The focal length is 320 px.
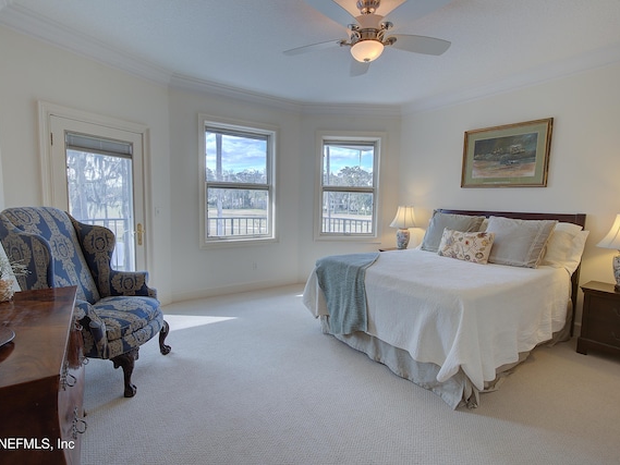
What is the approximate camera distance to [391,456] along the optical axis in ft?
5.29

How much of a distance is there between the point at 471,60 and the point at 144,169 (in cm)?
344

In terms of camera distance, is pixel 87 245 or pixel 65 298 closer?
pixel 65 298

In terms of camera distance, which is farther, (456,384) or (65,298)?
(456,384)

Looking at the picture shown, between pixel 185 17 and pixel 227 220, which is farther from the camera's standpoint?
pixel 227 220

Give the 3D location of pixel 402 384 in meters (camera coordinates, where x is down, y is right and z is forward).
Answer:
(1.07, 0.64, 2.26)

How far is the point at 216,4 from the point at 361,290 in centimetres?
234

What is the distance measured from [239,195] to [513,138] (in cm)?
331

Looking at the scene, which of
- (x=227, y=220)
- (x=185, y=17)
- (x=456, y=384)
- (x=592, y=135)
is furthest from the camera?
(x=227, y=220)

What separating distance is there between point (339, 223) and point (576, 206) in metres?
2.74

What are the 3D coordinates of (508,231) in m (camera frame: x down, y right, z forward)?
(-0.01, 1.89, 3.12)

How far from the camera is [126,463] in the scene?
4.99ft

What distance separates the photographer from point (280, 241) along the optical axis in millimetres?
4648

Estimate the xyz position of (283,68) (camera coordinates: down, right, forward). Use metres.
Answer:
(-1.70, -0.27, 3.32)

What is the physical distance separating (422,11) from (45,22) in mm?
2811

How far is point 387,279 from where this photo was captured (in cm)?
247

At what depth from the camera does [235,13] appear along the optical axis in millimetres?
2334

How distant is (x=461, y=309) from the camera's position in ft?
6.41

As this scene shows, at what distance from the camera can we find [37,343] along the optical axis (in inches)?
40.1

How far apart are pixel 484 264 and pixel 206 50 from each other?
3.22m

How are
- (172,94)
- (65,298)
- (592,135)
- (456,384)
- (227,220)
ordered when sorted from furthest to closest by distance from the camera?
(227,220) → (172,94) → (592,135) → (456,384) → (65,298)

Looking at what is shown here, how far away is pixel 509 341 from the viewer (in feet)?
7.21

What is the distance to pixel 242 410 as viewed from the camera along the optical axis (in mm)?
1937
